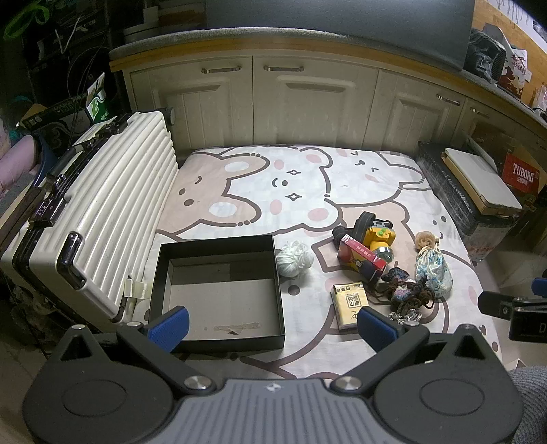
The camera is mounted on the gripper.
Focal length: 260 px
Quick one: depth of pixel column 154, row 238? 53 cm from the camera.
between pixel column 365, row 283 and pixel column 266, row 118 which is further from camera The farther one is pixel column 266, row 118.
Pick the farther one: pixel column 135, row 135 or pixel column 63, row 315. That would be pixel column 135, row 135.
Find the real distance, not the image one, between pixel column 135, row 135 and pixel column 154, row 238. approx 23 cm
Need depth of pixel column 371, row 78 from the camera. I'd say 57 cm.
How far does pixel column 271, row 268 sit from pixel column 63, row 315? They're about 43 cm apart.
Length of the straight line joining pixel column 365, row 283 and pixel column 371, row 78? Straight line: 57 cm.
What is the distance between the camera and pixel column 271, row 268? Around 47 cm.
